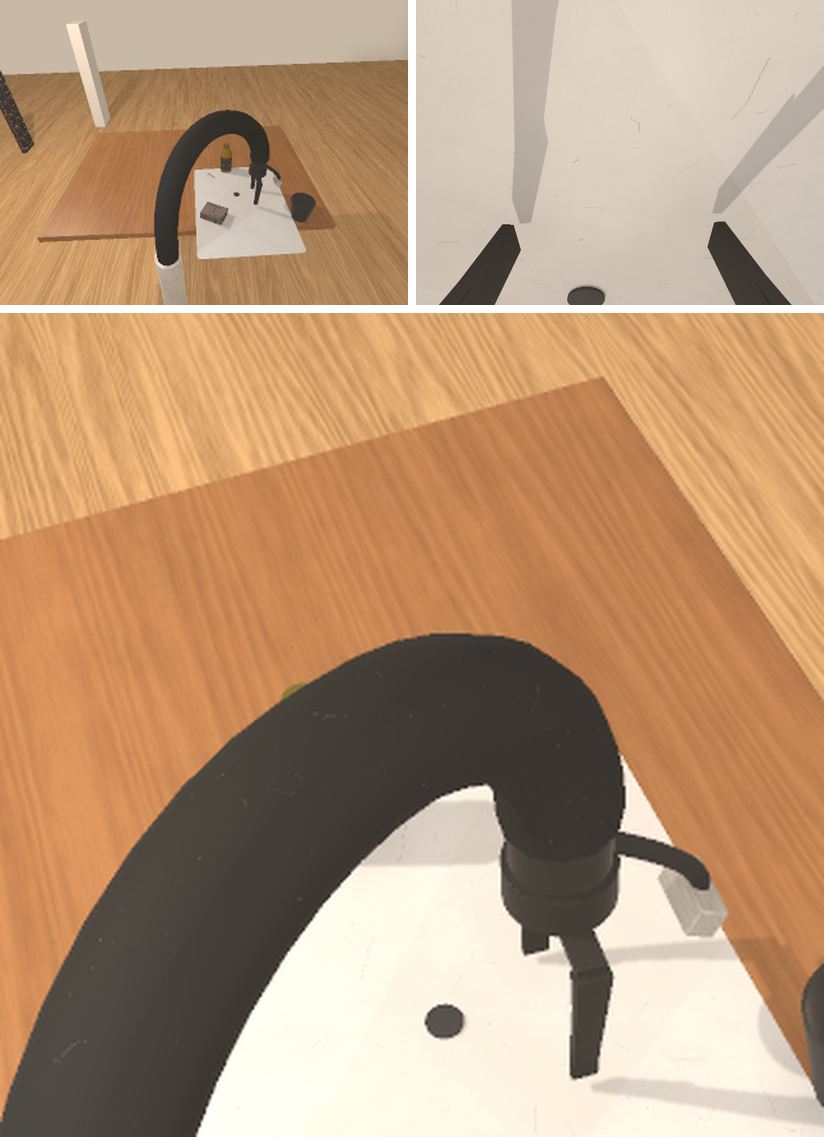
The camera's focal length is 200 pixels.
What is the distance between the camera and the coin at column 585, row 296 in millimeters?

Around 138 millimetres.

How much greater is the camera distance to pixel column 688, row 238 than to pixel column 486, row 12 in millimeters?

Around 54 millimetres.

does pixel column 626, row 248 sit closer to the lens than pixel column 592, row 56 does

No.

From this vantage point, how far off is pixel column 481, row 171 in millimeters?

Around 91 millimetres.

